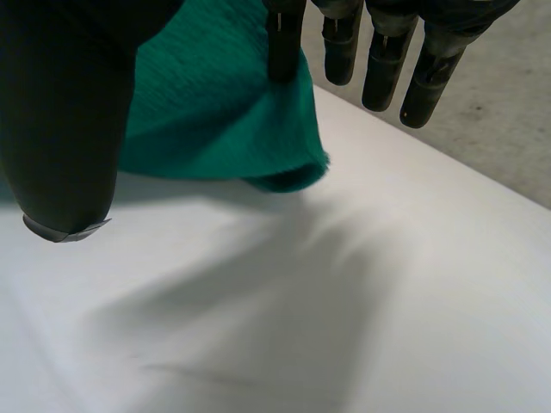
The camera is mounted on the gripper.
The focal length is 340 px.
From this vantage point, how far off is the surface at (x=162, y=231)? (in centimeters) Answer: 18.7 centimeters
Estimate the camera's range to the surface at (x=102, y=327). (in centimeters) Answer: 13.4 centimeters
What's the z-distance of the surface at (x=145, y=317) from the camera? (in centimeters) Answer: 14.3 centimeters
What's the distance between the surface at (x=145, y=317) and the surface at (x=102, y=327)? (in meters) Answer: 0.017 meters
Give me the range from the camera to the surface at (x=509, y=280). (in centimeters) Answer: 26.1 centimeters
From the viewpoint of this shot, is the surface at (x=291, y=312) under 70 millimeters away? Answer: nope
